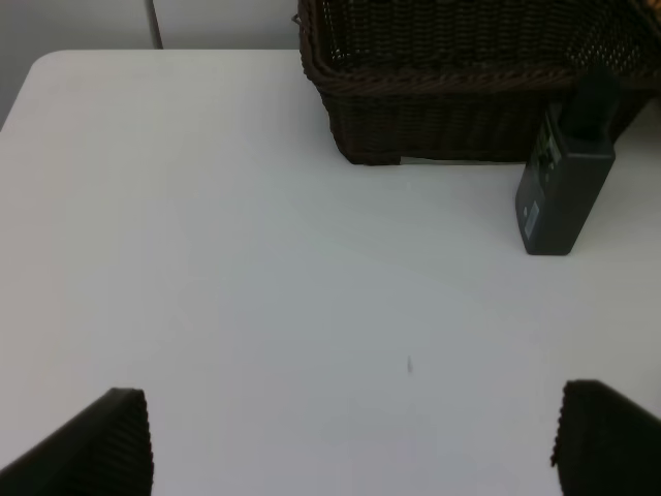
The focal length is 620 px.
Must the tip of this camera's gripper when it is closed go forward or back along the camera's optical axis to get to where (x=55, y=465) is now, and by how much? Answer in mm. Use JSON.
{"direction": "back", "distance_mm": 34}

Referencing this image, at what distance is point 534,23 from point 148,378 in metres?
0.475

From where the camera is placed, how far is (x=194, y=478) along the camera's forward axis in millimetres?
364

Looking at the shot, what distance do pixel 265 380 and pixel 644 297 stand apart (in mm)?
278

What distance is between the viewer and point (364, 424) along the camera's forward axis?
1.272 ft

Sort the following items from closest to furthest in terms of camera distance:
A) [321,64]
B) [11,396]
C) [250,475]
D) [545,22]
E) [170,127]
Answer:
1. [250,475]
2. [11,396]
3. [321,64]
4. [170,127]
5. [545,22]

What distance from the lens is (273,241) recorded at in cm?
48.2

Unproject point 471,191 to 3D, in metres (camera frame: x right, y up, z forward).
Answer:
(0.113, 0.050, 0.522)

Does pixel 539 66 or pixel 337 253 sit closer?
pixel 337 253

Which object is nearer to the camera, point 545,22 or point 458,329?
point 458,329

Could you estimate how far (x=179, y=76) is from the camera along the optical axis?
612mm

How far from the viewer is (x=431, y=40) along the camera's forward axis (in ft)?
2.020

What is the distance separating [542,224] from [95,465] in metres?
0.404

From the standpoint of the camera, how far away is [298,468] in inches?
14.53

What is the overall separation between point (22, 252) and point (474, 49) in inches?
17.53

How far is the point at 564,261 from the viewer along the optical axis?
476mm

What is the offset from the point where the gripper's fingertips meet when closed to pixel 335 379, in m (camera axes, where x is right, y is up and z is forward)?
(-0.004, -0.053, 0.283)

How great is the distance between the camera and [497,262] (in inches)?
18.64

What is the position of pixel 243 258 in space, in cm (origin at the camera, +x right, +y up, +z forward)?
(-7.0, -0.5, 47.0)

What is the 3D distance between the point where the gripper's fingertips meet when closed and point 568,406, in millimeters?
40

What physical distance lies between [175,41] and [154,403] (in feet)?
1.412

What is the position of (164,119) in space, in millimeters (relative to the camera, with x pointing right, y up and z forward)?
(-155, 120, 572)

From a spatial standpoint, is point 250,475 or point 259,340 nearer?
point 250,475

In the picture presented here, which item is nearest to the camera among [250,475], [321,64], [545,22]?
[250,475]

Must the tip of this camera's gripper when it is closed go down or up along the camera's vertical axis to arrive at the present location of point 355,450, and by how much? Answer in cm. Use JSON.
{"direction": "down", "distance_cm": 8.9}

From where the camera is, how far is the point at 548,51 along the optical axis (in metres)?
0.619

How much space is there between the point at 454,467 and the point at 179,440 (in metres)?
0.165
